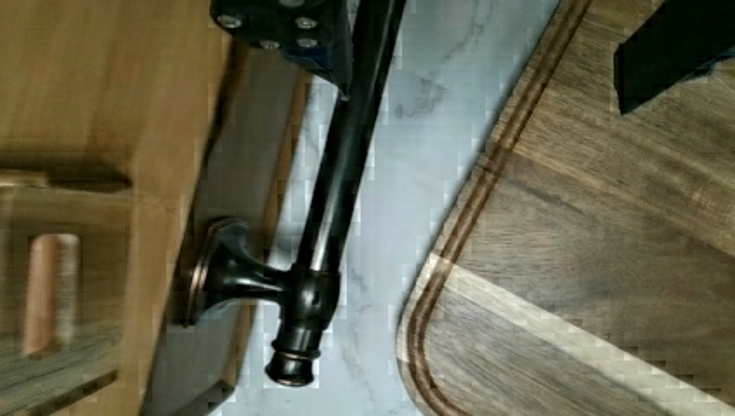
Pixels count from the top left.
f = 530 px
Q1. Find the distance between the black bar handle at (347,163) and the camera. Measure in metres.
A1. Around 0.249 m

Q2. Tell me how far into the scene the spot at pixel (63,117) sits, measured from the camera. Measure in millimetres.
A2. Around 216 mm

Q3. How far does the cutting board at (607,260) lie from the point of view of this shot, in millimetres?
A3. Around 298 mm

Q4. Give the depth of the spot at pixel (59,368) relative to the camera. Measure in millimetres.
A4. Around 178 mm

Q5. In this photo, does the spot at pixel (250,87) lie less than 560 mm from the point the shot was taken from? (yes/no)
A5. Yes

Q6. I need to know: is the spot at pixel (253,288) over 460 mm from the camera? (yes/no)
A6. No

